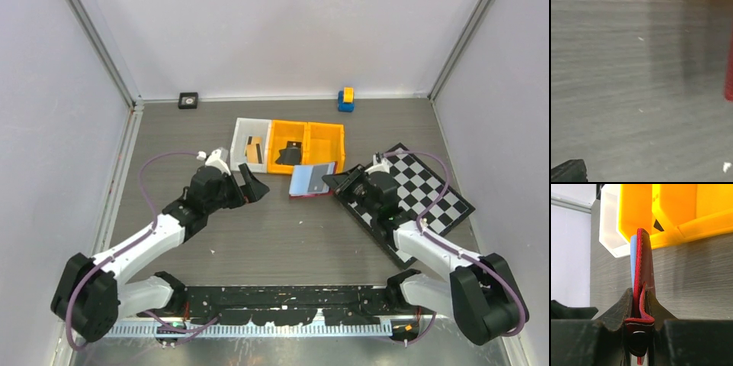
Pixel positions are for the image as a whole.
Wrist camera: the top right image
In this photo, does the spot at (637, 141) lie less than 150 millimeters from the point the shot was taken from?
no
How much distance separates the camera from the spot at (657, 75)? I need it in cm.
29.3 centimeters
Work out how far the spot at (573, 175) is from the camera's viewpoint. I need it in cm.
13.8 centimeters
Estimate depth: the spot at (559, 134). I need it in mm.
252 millimeters
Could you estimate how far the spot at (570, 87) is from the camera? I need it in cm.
25.9 centimeters
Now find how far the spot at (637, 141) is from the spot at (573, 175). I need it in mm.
144 millimeters
